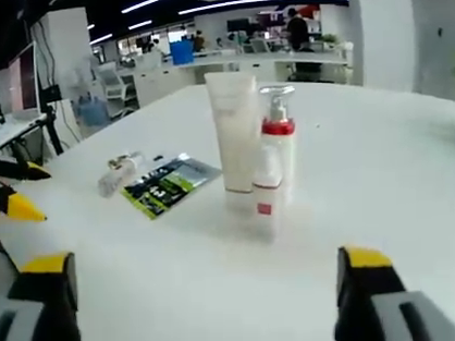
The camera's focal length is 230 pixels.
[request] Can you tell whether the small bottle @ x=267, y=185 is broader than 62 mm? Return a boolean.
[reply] False
